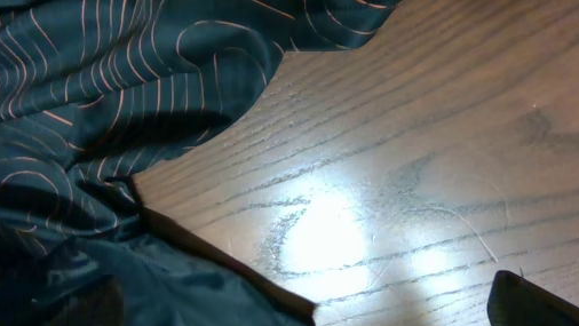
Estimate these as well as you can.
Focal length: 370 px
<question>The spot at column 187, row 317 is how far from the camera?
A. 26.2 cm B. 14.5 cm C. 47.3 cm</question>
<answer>A.</answer>
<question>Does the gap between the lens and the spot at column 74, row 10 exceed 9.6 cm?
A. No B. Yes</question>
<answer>B.</answer>
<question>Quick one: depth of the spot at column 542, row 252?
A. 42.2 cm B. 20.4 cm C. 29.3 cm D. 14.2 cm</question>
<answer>B.</answer>
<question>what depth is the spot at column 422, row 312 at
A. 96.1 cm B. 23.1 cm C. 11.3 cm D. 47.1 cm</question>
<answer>B.</answer>
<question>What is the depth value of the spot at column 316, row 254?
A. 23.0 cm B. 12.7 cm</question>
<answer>A.</answer>
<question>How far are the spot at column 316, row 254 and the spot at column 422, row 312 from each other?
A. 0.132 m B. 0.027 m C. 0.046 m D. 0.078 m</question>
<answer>D.</answer>
